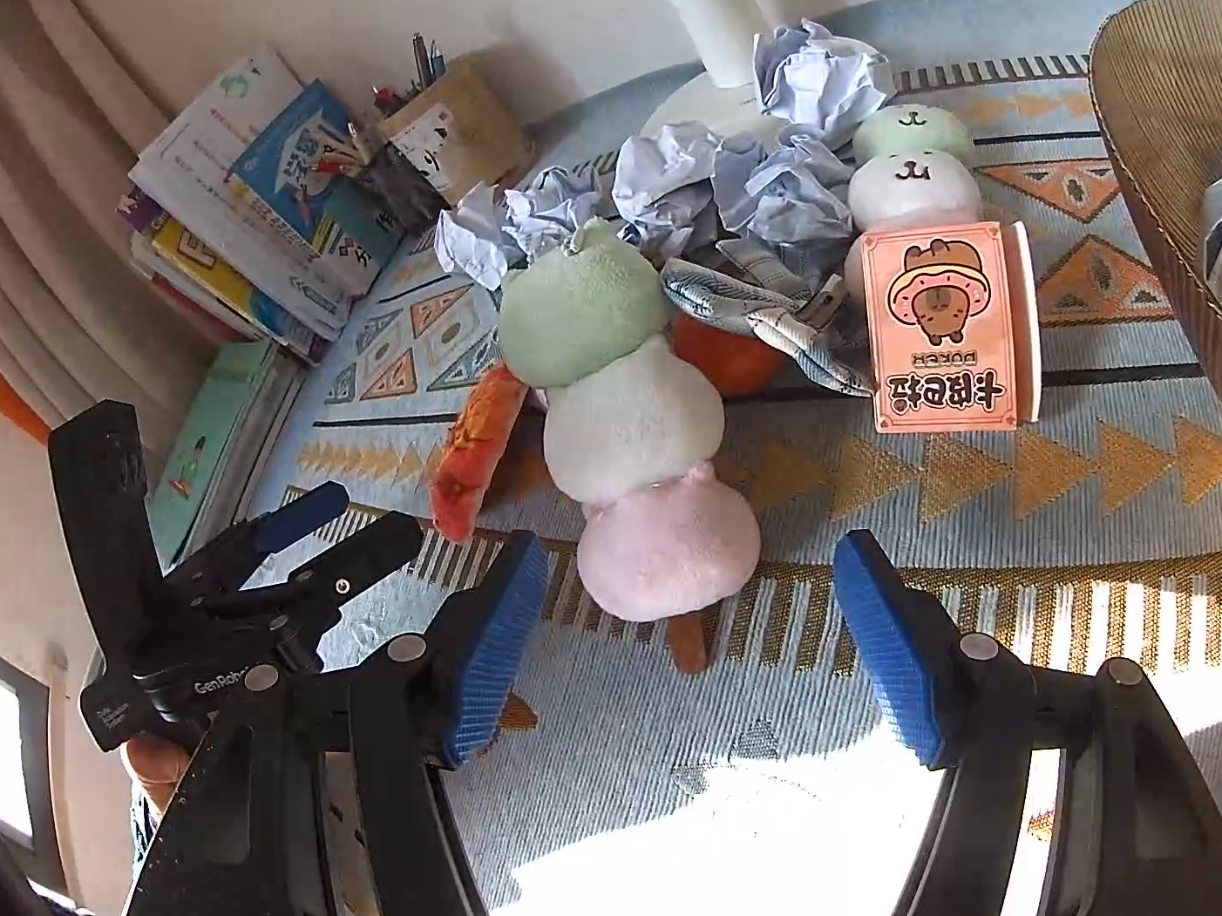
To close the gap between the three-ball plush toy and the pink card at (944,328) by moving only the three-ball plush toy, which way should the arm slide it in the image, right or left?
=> Right.
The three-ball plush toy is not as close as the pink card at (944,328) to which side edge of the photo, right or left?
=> Right.
